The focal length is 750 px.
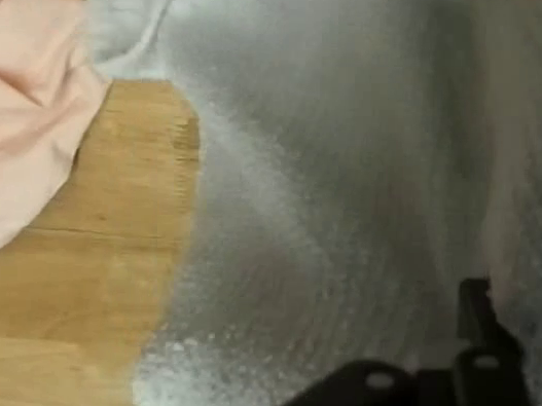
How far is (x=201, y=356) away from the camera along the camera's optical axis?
18.5 centimetres

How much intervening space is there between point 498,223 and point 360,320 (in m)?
0.04

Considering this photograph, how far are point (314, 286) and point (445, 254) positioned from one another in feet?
0.11

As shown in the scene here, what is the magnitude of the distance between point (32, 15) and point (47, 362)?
224 mm

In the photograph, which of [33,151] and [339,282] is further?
[33,151]

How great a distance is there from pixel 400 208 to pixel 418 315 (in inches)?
1.08

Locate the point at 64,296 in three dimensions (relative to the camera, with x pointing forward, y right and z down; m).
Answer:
(0.466, -0.120, 0.056)

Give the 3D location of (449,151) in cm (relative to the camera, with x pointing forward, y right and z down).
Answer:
(18.0, 4.3, -1.3)

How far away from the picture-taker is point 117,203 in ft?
1.42

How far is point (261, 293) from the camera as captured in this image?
0.19 metres

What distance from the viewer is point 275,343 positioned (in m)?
0.18

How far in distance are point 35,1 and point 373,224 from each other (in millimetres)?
248

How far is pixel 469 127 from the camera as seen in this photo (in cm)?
17.8

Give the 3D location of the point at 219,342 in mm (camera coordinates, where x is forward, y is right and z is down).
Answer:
(185, -12, 34)

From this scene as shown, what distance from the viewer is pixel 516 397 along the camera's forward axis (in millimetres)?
109

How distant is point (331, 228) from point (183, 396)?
5.4 cm

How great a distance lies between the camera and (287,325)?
180 mm

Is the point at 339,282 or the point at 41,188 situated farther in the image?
the point at 41,188

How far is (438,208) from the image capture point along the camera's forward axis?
0.18 metres

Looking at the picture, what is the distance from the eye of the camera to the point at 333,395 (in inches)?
4.53
